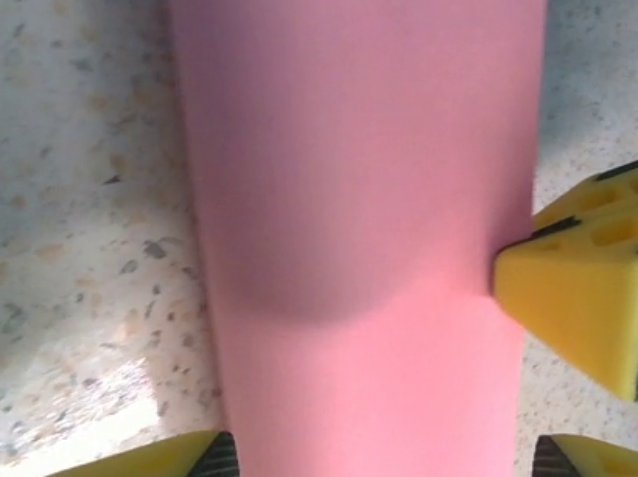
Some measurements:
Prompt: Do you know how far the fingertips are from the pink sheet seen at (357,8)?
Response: That's about 2.9 inches.

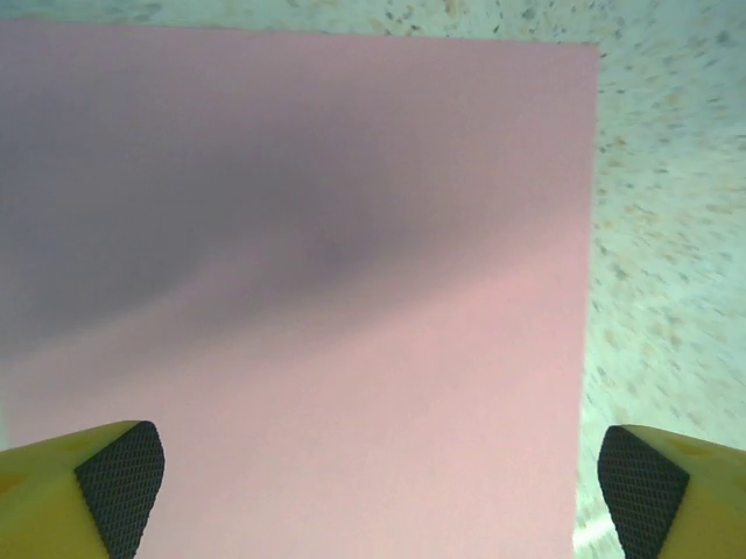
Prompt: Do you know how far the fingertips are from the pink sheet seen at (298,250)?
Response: That's about 2.7 inches.

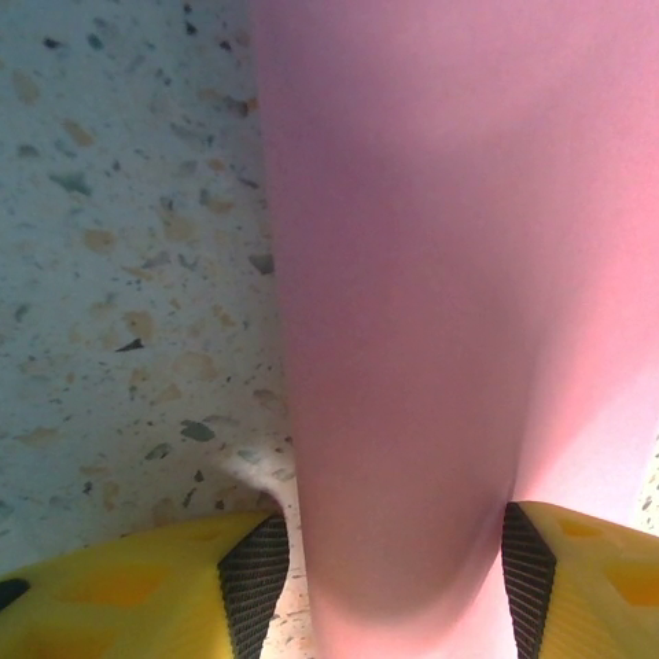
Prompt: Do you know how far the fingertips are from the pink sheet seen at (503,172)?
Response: That's about 2.4 inches.

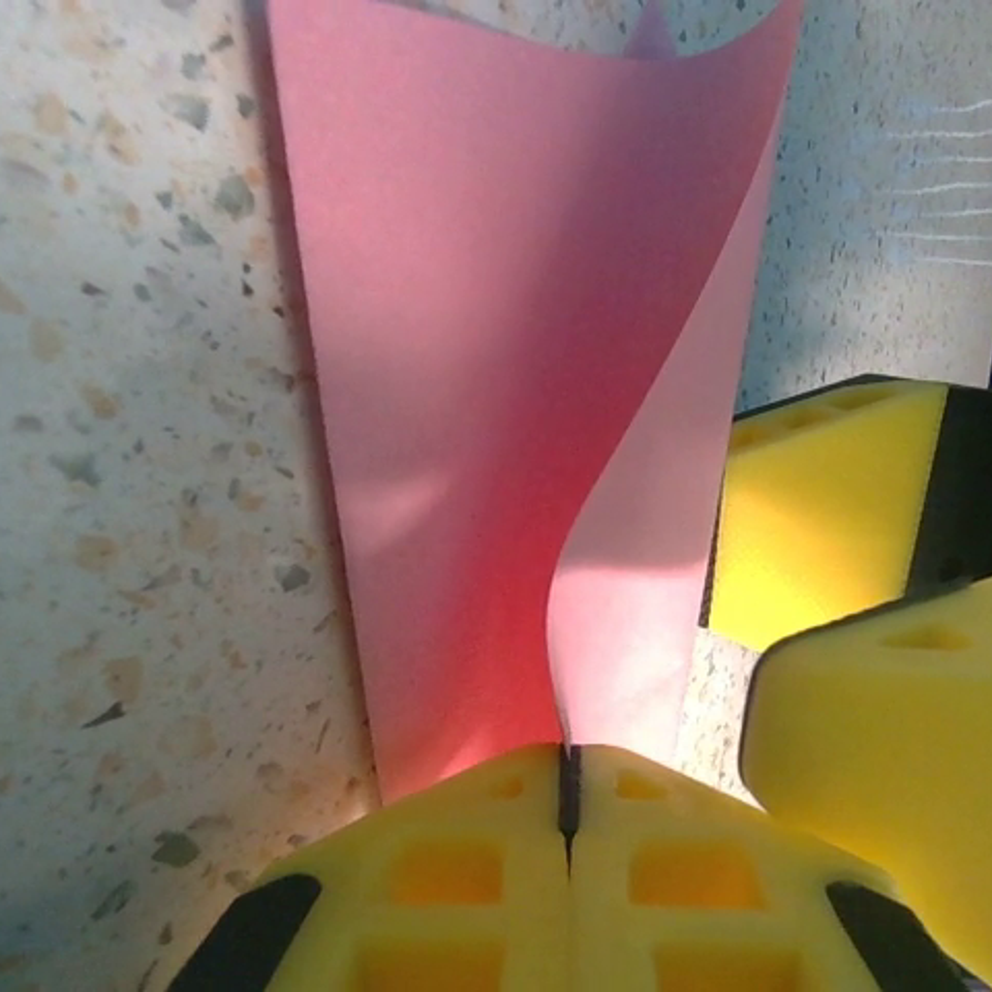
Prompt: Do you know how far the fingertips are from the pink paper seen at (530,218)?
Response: That's about 2.7 inches.

